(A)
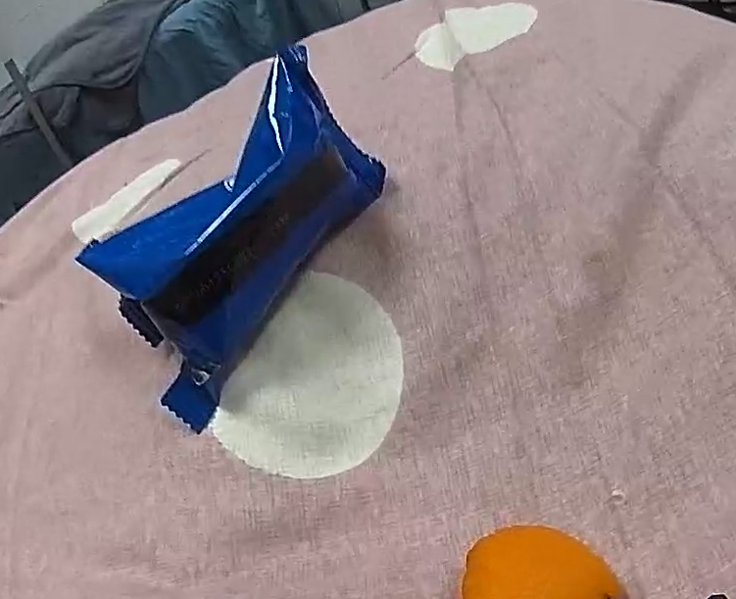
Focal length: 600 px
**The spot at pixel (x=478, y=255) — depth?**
7.7 inches

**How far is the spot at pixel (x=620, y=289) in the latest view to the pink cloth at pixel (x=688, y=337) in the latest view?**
1.0 inches

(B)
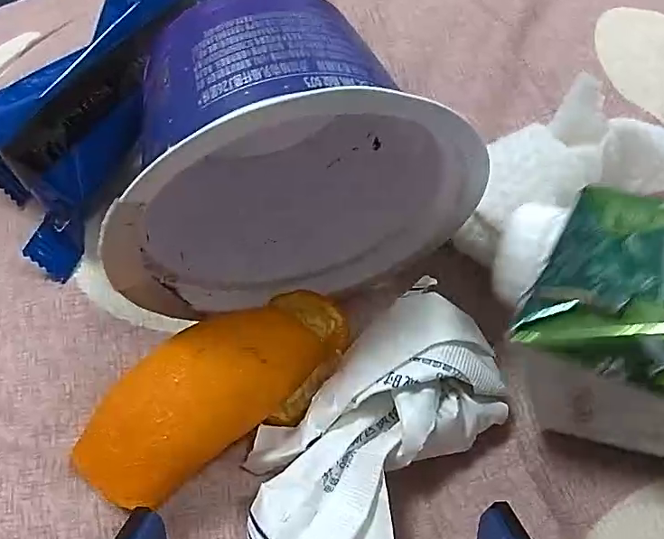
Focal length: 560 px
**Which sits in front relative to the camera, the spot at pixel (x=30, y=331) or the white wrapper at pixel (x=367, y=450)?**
the white wrapper at pixel (x=367, y=450)

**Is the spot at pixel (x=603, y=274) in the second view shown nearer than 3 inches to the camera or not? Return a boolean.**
false

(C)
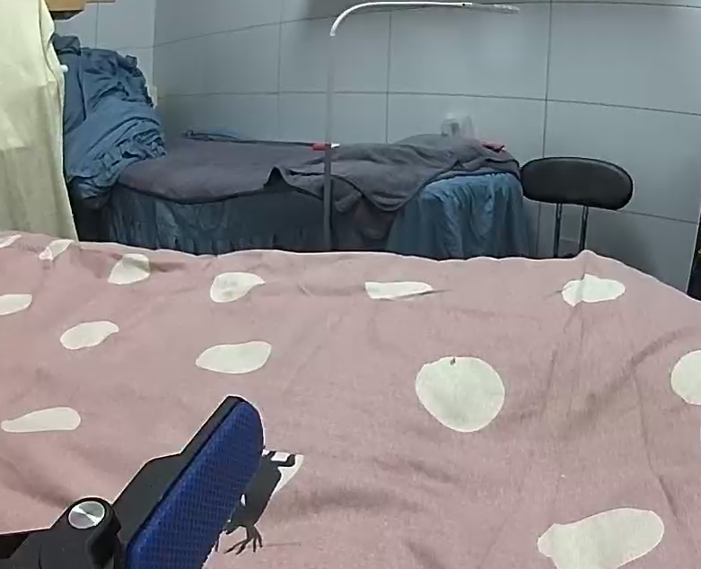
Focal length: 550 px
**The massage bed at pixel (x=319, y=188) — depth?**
45.2 inches

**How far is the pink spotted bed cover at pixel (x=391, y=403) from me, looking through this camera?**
15.5 inches

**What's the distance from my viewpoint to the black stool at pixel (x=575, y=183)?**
53.8 inches

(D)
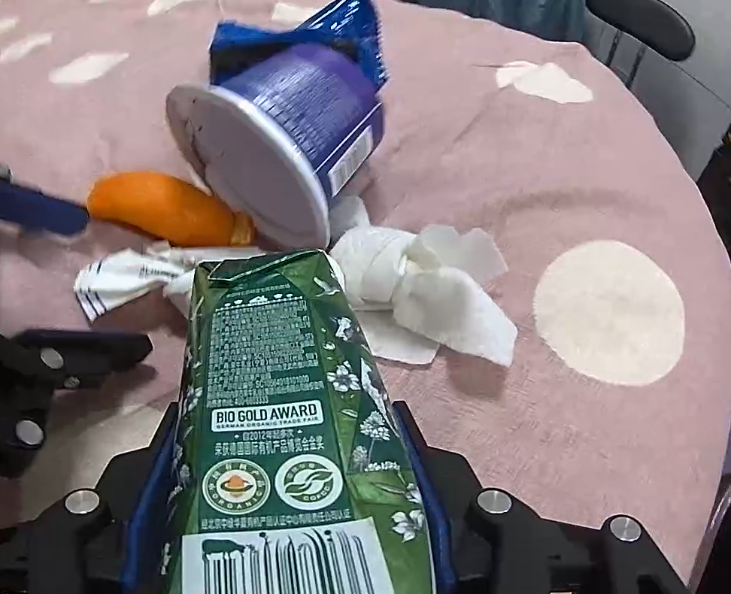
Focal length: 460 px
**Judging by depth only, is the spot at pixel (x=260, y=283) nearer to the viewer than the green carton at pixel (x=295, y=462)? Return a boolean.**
false

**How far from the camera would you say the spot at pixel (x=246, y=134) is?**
6.0 inches

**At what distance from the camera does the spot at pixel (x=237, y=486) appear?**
3.1 inches

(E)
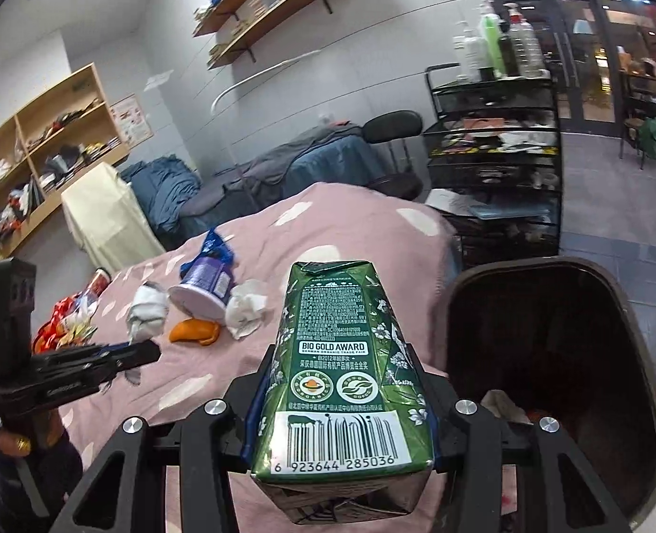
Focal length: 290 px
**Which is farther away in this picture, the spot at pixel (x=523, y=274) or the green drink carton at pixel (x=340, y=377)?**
the spot at pixel (x=523, y=274)

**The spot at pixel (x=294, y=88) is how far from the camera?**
59.2 inches

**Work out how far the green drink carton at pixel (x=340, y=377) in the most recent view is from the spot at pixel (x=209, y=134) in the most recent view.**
111.1 inches

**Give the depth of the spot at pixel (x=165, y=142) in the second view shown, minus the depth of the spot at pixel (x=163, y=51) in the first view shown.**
-26.5 inches

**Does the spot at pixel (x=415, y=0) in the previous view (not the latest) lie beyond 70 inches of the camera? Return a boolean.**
false

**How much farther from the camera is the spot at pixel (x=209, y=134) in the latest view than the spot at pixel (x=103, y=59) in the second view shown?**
87.1 inches

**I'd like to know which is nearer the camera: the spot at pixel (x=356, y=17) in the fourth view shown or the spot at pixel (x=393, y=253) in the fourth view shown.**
the spot at pixel (x=393, y=253) in the fourth view shown

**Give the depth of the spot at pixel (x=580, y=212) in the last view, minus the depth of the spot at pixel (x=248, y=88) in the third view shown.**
-41.8 inches

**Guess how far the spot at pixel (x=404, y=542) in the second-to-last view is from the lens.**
2.8 inches

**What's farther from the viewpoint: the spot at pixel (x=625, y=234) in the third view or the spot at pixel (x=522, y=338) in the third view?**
the spot at pixel (x=625, y=234) in the third view

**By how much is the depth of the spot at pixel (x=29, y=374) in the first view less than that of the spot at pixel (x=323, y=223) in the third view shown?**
36.1 inches

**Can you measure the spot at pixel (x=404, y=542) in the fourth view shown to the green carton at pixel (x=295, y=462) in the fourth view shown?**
1.0 inches

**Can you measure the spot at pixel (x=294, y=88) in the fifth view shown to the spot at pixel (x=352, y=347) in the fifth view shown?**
70.7 inches

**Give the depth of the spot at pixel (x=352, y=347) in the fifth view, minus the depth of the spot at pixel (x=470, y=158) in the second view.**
-1.1 inches

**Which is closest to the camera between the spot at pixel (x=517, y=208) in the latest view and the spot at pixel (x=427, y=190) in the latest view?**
the spot at pixel (x=517, y=208) in the latest view

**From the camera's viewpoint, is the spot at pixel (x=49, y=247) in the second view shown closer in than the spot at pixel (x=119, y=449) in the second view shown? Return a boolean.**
false

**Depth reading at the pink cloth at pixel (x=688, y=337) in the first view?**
6.2 inches

